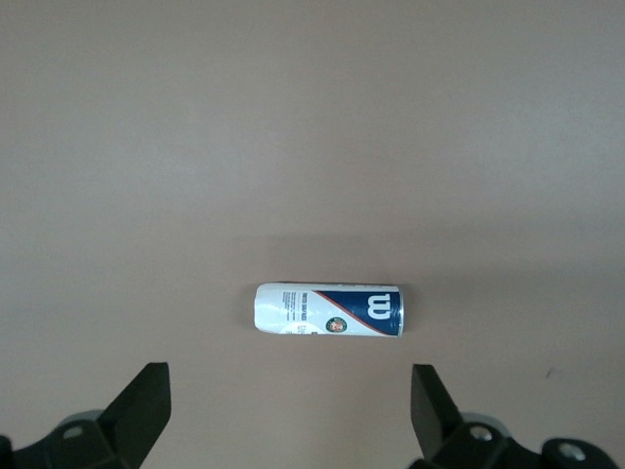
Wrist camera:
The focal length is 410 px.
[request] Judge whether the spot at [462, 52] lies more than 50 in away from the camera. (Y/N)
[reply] N
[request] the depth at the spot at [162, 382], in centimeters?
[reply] The depth is 14.5 cm.
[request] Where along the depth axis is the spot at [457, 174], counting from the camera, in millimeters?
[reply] It's 615 mm away.
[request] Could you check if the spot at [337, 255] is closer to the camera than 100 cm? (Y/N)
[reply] Y
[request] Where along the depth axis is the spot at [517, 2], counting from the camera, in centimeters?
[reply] That's 58.4 cm.
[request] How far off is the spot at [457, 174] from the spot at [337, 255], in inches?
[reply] About 8.6 in apart.
